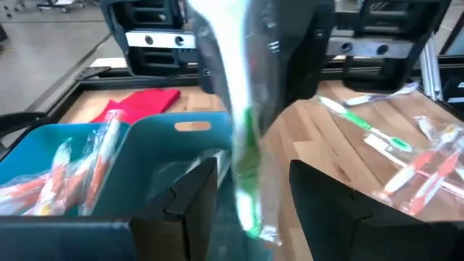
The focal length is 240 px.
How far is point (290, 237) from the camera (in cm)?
25.4
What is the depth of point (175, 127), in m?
0.308
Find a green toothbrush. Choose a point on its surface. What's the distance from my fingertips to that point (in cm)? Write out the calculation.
Where the fingertips would meet: at (255, 173), depth: about 11.0 cm
Green toothbrush: at (399, 143), depth: about 35.6 cm
Forward = object depth - fingertip depth = 35.6 - 11.0 = 24.6 cm
Right of the fingertips: about 24.3 cm
Down from the fingertips: about -0.1 cm
Distance = sqrt(forward^2 + right^2 + down^2) = sqrt(24.6^2 + 24.3^2 + (-0.1)^2) = 34.6 cm
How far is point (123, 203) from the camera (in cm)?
24.0
